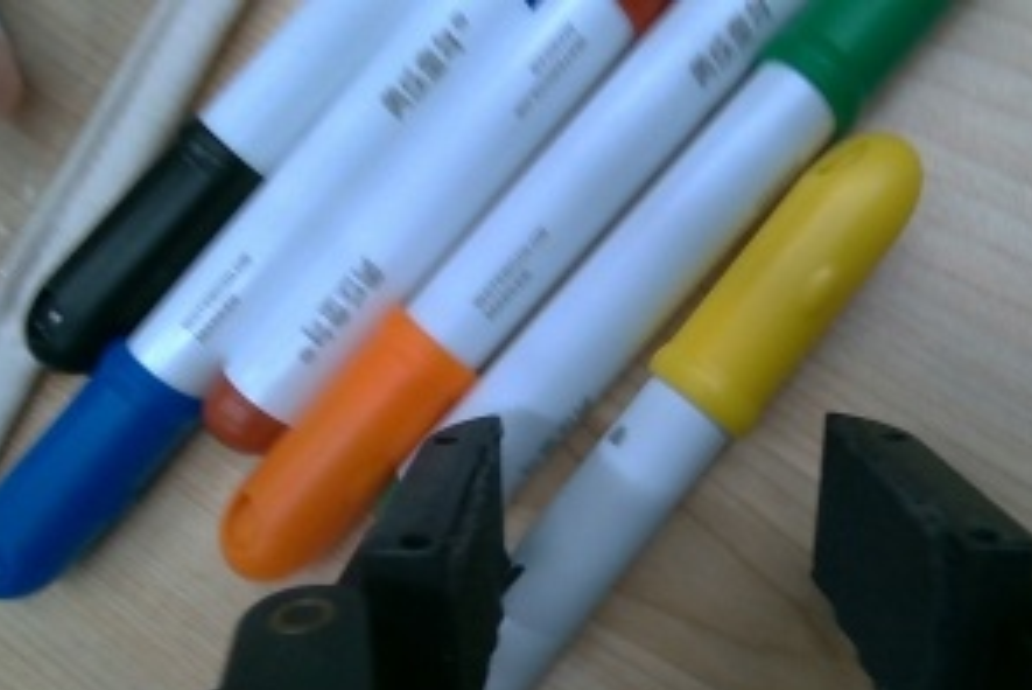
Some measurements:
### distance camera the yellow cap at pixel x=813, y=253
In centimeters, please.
10.4 centimeters

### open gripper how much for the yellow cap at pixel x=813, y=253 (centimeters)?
1.6 centimeters

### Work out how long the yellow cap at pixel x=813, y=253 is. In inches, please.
1.8 inches

